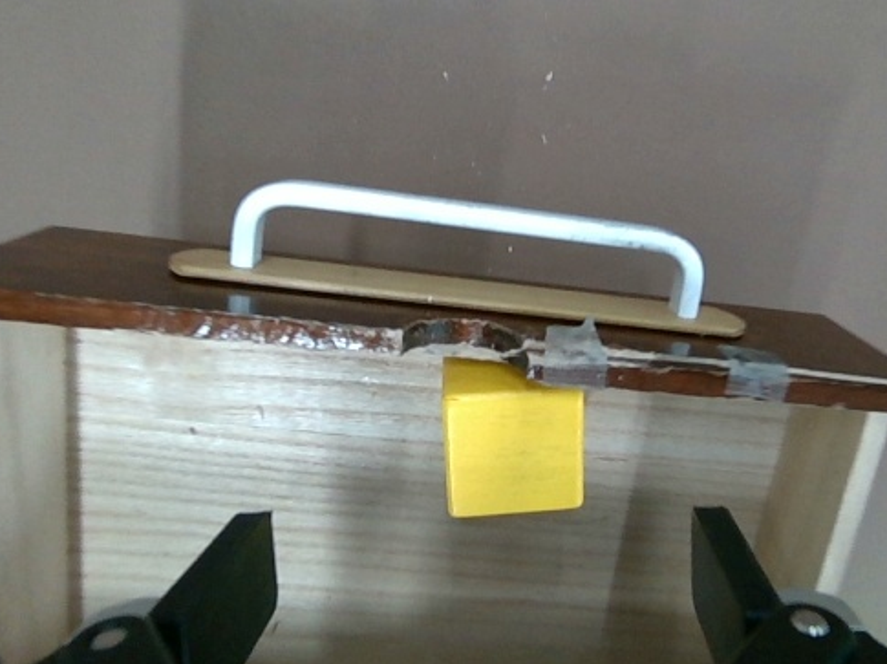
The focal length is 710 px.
If a robot mixed up left and right and fetched what it thought was the left one of the yellow block seen at x=512, y=427 and the white handle seen at x=309, y=196 in this image, which would it bring, the white handle seen at x=309, y=196 or the yellow block seen at x=512, y=427?
the yellow block

Reading the image from its right edge, does the yellow block seen at x=512, y=427 come later than the white handle seen at x=309, y=196?
no

